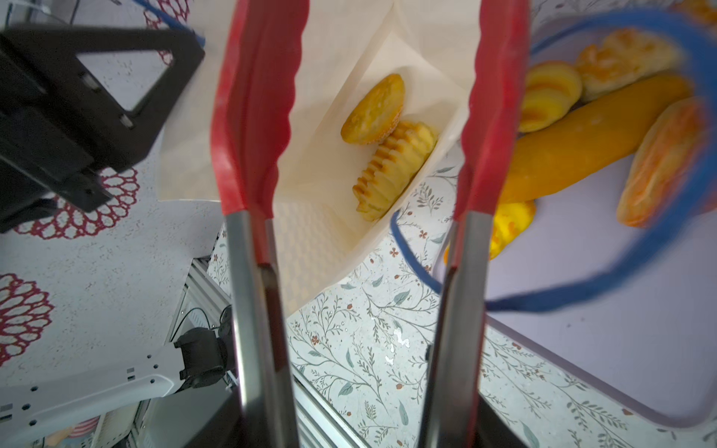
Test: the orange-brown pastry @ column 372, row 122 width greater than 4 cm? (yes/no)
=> Yes.
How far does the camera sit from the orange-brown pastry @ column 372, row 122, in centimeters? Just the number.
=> 36.1
